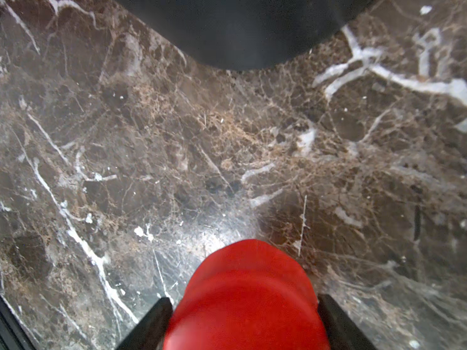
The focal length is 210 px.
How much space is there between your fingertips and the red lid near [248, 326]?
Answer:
30 millimeters
